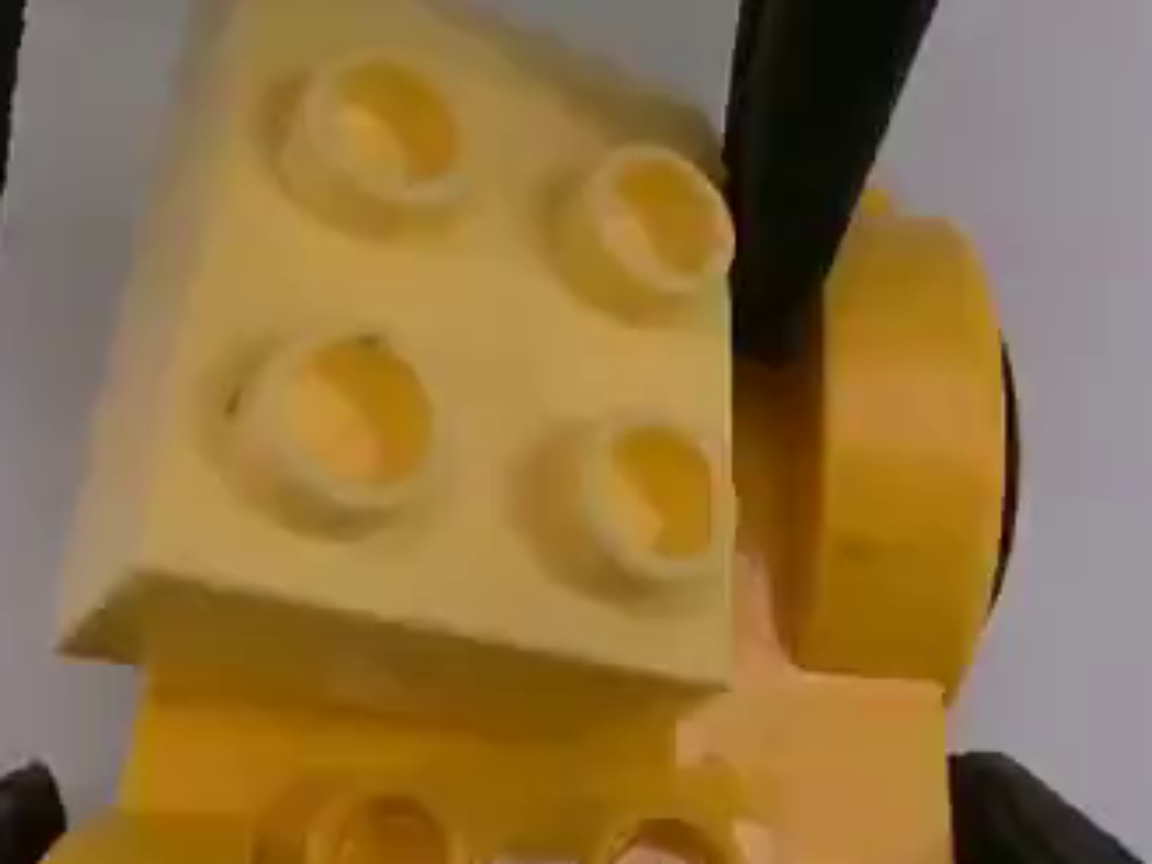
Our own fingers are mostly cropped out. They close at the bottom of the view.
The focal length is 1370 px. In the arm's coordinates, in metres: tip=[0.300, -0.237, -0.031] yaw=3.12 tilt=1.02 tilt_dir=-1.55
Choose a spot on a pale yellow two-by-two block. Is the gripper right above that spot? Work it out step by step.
Pale yellow two-by-two block: at (488, 316)
Going straight down, the gripper lands at: (506, 837)
Error right in the image ≈ 0.003 m
Error up in the image ≈ 0.019 m
Image right, in the arm's axes = (cos(yaw), sin(yaw)) = (cos(3.12), sin(3.12)) = (-1.000, 0.022)
Image up, in the arm's axes = (-sin(yaw), cos(yaw)) = (-0.022, -1.000)
Move = error right × image right + error up × image up = 0.003 × (-1.000, 0.022) + 0.019 × (-0.022, -1.000) = (-0.003, -0.019) m
New position = tip + move = (0.300, -0.237) + (-0.003, -0.019) = (0.297, -0.256) m
Length of the move = √((-0.003)² + (-0.019)²) = 0.019 m
Lined up (within 0.02 m)? 0.019 < 0.02, so yes
